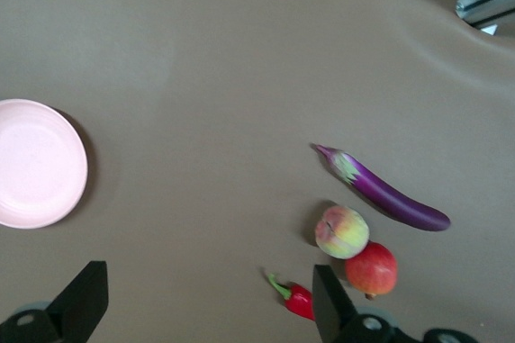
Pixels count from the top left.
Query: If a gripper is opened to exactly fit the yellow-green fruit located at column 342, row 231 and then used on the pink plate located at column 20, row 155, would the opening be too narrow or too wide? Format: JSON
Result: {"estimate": "too narrow"}
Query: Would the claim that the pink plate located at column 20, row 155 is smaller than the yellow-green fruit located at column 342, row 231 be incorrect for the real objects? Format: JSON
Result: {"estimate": "yes"}
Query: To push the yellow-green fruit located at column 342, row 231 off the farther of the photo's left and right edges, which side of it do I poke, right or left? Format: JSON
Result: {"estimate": "right"}
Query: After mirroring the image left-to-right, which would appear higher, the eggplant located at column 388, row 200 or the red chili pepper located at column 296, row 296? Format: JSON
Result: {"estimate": "the eggplant"}
